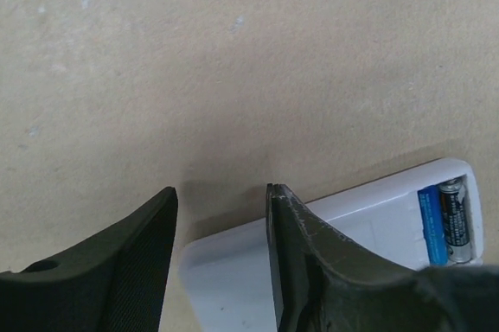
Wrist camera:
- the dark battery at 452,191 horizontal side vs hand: right
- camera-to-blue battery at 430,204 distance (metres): 0.156
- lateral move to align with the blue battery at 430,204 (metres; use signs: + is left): -0.086
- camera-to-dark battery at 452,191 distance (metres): 0.156
